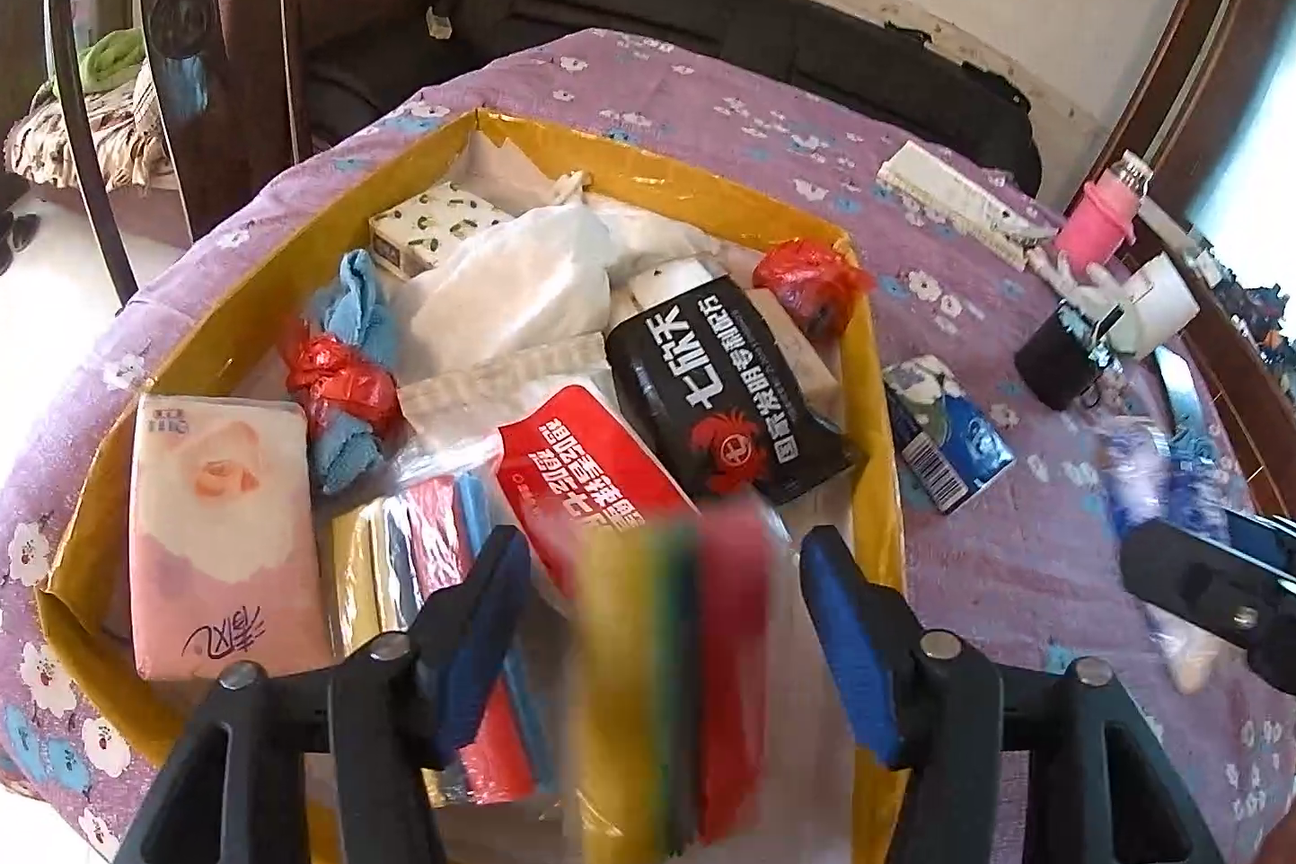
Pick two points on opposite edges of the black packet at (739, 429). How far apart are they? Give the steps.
Actual size ≈ 8.8 cm
Edge pixels: (654, 306), (789, 501)
Apparent size = √((789 − 654)² + (501 − 306)²) = 237 px
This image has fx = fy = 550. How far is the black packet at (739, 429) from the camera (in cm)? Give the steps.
Depth = focal length × actual size ÷ apparent size = 550 × 8.8 ÷ 237 = 20.4 cm
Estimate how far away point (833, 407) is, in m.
0.230
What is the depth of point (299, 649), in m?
0.101
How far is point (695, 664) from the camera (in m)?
0.100
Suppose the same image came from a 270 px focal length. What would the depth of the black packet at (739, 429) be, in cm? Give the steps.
Depth = focal length × actual size ÷ apparent size = 270 × 8.8 ÷ 237 = 10.0 cm
